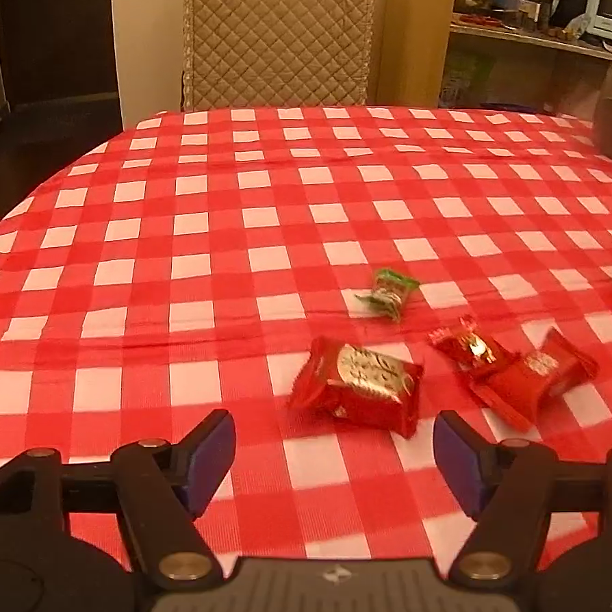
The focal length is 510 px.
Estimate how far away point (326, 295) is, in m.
0.33
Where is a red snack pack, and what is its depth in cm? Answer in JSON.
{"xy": [538, 380], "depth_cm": 25.6}
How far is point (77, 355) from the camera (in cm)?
27.1
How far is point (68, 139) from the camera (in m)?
2.19
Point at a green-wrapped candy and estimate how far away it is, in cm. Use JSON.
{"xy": [389, 292], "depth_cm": 31.8}
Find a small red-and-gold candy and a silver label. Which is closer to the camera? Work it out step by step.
Small red-and-gold candy: at (469, 347), depth ≈ 28.3 cm
Silver label: at (360, 385), depth ≈ 24.3 cm
Depths: 24.3 < 28.3
Answer: silver label
